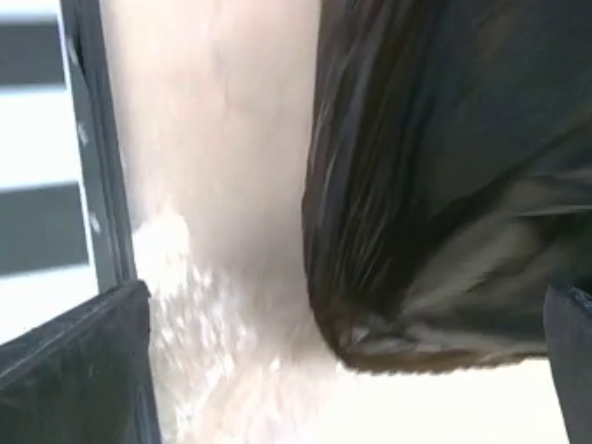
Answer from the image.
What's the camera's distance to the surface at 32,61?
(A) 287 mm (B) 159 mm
(A) 287 mm

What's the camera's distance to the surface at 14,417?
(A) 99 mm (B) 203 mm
(A) 99 mm

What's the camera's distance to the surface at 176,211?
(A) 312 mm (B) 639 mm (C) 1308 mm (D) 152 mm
(A) 312 mm

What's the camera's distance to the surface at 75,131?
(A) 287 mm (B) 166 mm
(A) 287 mm

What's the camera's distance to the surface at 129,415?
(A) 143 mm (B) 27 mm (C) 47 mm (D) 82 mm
(A) 143 mm

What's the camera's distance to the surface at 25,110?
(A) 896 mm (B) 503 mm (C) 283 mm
(C) 283 mm

